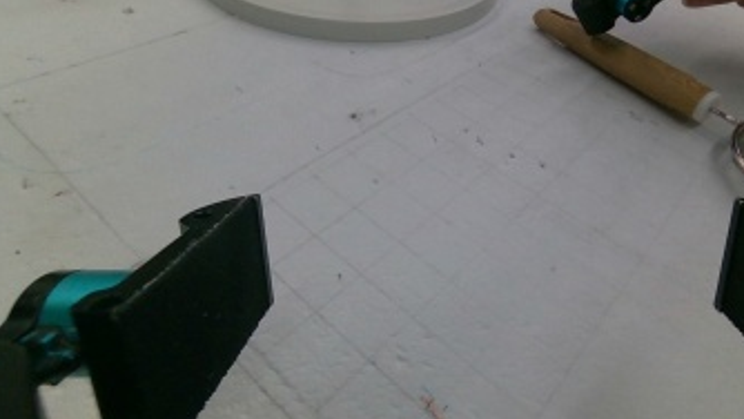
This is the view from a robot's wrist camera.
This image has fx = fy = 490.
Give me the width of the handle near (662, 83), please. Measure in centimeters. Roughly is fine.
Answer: 2 cm.
